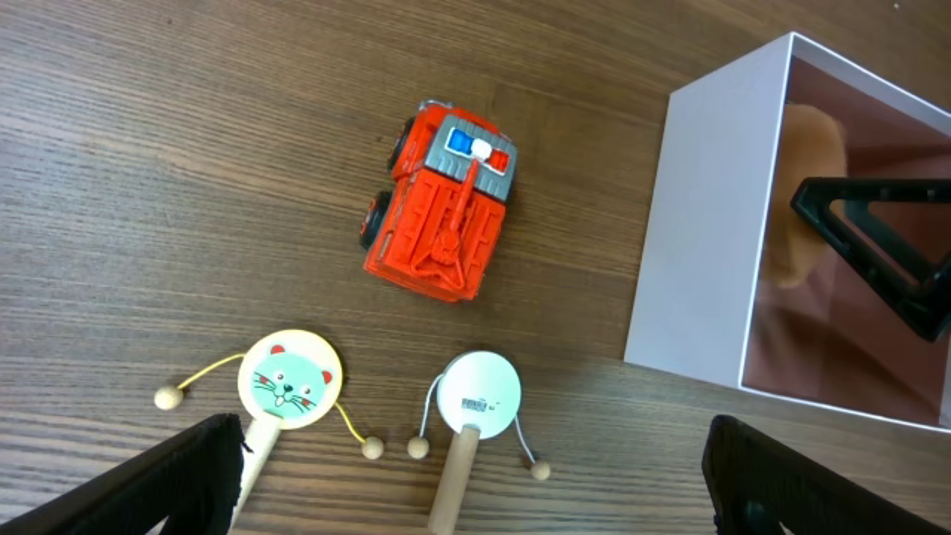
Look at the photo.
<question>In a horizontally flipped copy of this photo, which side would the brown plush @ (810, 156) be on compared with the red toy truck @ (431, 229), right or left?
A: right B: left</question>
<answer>B</answer>
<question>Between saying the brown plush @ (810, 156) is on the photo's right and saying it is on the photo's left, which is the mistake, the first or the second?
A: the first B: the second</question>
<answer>B</answer>
